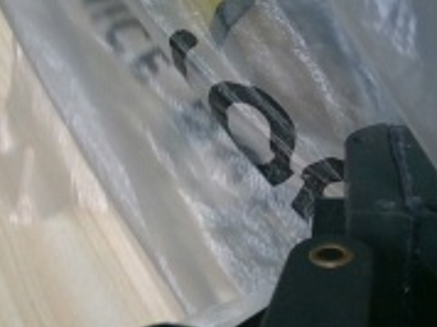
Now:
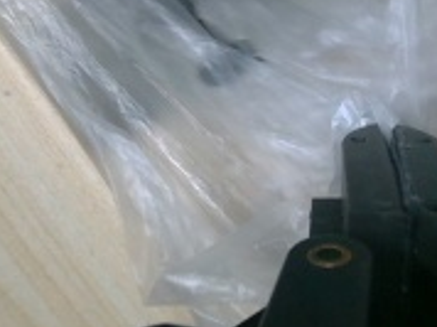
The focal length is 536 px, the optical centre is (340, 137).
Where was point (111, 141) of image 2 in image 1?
out of view
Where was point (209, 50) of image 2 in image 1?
hidden
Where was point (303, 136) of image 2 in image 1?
out of view
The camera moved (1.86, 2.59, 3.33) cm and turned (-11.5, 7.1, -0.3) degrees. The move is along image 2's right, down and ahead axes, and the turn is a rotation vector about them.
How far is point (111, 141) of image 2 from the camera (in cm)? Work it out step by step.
In image 1: out of view, so can't triangulate
Estimated depth ≈ 11.2 cm
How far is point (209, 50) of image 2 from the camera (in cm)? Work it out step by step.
In image 1: hidden, so can't triangulate
Estimated depth ≈ 10.2 cm
